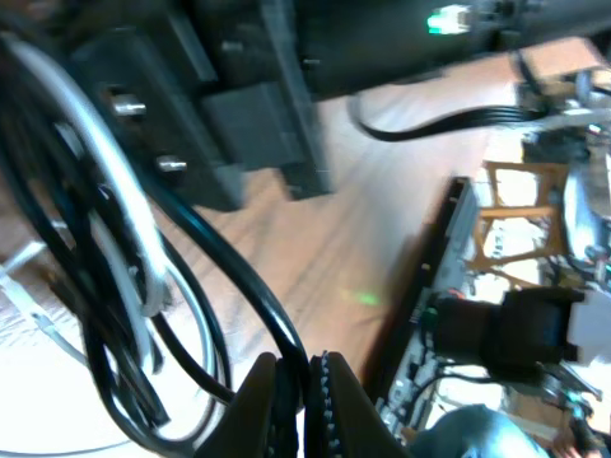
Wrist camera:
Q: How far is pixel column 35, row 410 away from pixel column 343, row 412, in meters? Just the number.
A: 0.183
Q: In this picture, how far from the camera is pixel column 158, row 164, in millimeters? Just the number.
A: 105
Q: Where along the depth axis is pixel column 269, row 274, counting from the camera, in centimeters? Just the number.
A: 29.4
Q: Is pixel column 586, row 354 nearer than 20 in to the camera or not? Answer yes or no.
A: Yes
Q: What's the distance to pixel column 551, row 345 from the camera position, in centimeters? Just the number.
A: 32.5
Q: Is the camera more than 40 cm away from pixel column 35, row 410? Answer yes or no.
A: No
